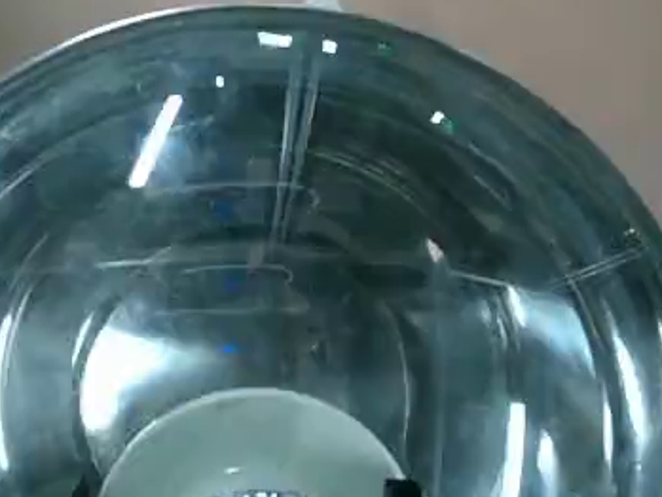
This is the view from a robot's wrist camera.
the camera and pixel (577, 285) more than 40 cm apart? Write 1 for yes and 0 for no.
0
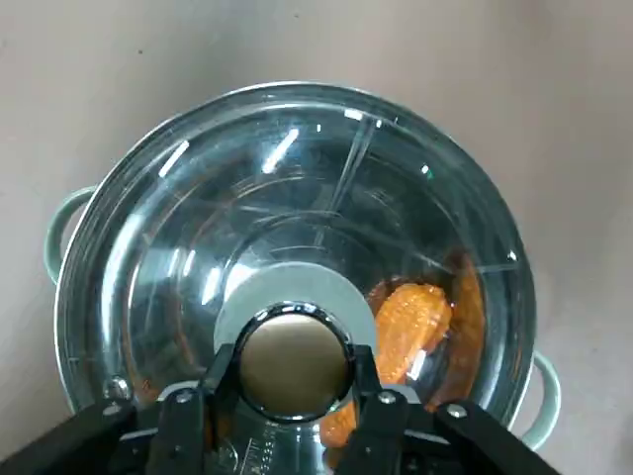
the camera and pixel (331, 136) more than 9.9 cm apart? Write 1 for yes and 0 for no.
1
